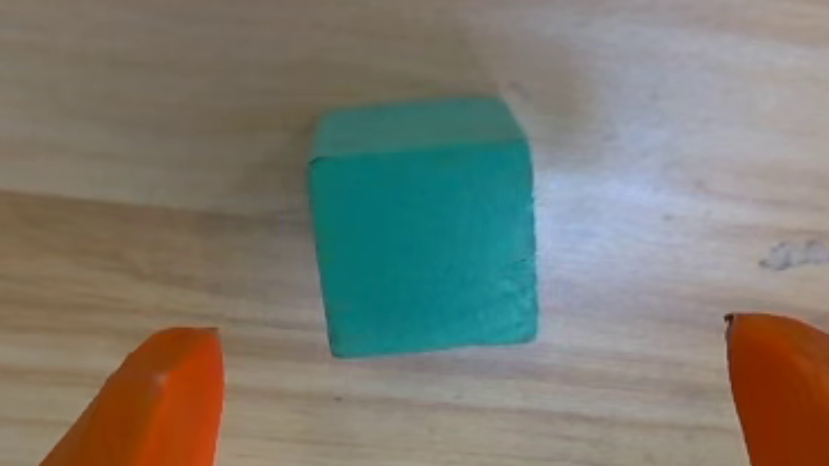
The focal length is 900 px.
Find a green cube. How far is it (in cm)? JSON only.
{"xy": [421, 205], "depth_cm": 16.1}
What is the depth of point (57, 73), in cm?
18.8
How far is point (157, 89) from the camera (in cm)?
19.1
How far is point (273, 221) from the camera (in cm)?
20.3
